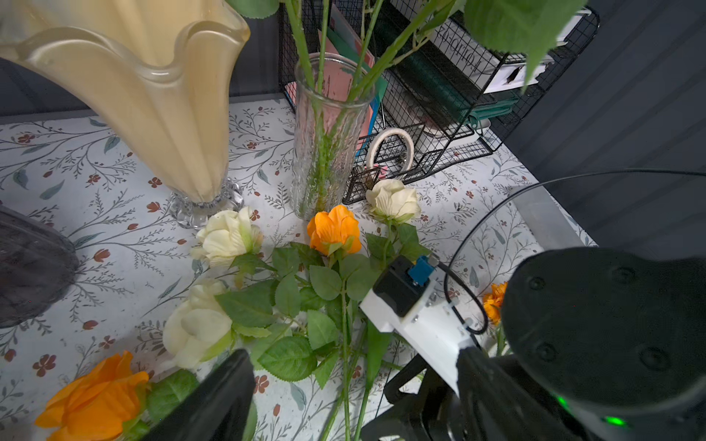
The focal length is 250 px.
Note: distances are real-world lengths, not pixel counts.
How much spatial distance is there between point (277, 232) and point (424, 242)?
230mm

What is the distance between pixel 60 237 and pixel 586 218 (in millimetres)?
862

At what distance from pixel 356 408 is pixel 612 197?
1.988 ft

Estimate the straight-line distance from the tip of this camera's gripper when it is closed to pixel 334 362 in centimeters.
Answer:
18.6

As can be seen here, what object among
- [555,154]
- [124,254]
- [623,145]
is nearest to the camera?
[124,254]

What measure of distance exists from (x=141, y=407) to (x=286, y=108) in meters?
0.45

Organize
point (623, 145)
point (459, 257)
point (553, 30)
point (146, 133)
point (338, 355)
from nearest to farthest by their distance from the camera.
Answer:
point (553, 30)
point (146, 133)
point (338, 355)
point (459, 257)
point (623, 145)

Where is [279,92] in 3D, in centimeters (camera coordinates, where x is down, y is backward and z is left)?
(-24.5, -50.6, 15.0)

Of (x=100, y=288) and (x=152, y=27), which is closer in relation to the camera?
(x=152, y=27)

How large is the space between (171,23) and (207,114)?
0.09 m

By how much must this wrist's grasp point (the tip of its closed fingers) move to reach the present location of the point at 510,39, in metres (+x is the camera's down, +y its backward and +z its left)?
(-0.129, -0.020, -0.074)

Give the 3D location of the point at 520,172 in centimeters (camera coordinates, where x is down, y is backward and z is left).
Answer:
(-10.1, -55.7, -37.8)

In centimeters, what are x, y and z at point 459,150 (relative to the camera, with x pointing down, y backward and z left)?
(-14.4, -54.3, -23.4)

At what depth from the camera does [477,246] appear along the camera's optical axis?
42.3 cm

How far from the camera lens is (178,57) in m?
0.15

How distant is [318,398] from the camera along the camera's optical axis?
26.5 cm

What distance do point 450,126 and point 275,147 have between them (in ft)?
1.02

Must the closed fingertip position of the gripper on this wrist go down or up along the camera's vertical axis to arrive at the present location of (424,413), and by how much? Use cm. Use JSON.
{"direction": "down", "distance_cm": 6.5}

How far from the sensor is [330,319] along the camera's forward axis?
287 millimetres

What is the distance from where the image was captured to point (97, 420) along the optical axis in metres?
0.18

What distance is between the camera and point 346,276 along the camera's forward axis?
0.983ft

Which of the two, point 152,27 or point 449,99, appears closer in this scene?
point 152,27

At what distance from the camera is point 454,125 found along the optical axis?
43.0cm

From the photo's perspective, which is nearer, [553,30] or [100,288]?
[553,30]

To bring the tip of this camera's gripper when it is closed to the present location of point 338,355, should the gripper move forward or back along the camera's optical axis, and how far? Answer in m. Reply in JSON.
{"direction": "forward", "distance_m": 0.170}

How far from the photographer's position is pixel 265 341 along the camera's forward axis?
0.831 ft

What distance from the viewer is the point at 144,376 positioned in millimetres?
216
